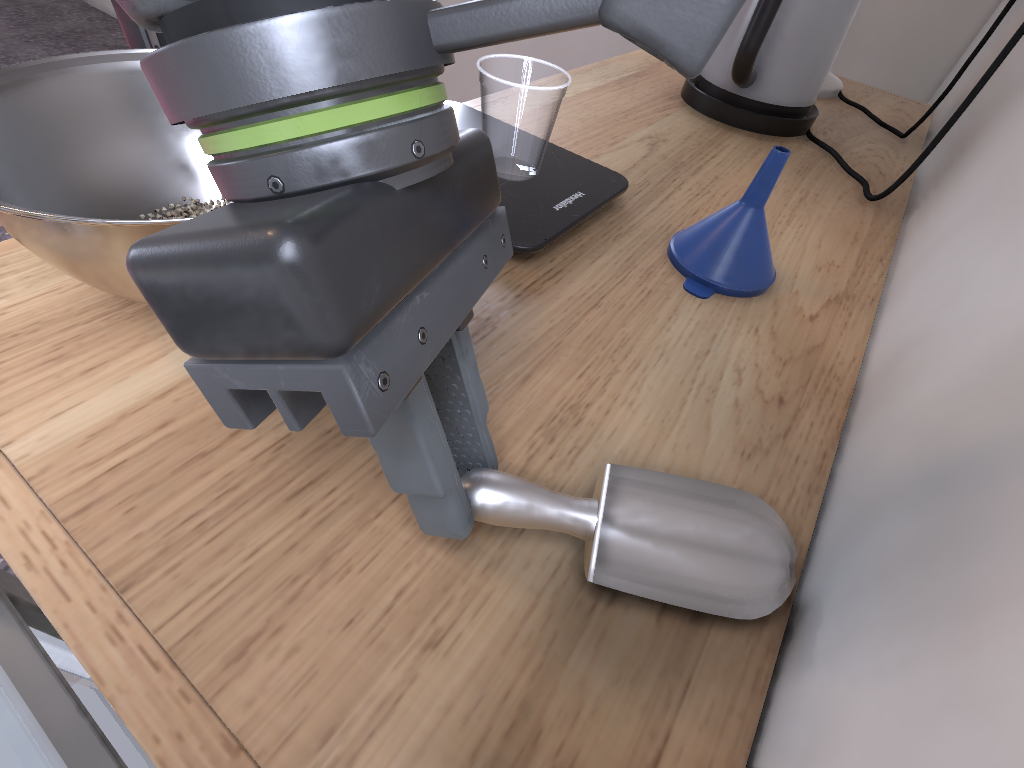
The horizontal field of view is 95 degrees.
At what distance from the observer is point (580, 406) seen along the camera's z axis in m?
0.259

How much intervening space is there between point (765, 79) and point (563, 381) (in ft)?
1.788

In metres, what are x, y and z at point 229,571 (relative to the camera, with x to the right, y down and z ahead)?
(-0.108, 0.072, 0.180)

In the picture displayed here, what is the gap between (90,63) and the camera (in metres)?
0.256

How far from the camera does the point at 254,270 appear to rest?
0.086 metres

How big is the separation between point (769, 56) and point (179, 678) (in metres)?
0.749

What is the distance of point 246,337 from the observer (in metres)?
0.097

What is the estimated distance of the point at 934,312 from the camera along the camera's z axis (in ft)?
0.858

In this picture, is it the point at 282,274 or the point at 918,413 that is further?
the point at 918,413

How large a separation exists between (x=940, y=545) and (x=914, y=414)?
9.0 cm

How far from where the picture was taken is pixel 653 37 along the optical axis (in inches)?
3.56

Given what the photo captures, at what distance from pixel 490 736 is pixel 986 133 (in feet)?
1.880

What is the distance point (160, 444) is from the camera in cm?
21.0

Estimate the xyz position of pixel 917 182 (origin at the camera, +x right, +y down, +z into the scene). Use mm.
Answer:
(477, -237, 555)

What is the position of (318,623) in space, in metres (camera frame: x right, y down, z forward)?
(-0.071, 0.088, 0.173)

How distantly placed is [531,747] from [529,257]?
286 millimetres

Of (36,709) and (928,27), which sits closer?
(36,709)

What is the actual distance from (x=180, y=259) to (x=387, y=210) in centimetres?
4.2

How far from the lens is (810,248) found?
418 mm

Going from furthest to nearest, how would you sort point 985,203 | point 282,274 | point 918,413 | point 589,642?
point 985,203
point 918,413
point 589,642
point 282,274

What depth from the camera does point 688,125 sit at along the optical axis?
58.5cm

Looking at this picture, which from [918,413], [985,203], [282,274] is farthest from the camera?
[985,203]
